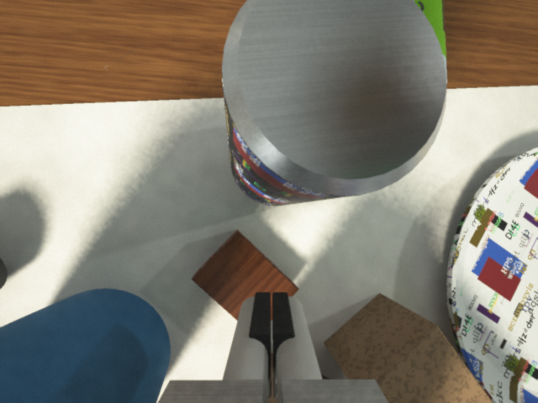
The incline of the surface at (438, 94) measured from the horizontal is 0 deg.
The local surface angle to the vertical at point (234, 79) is 45 deg.
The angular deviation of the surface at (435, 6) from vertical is 79 deg.
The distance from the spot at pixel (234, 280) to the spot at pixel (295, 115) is 12.6 cm.
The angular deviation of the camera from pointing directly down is 8 deg.
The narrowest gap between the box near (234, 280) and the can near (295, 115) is 2.4 cm.
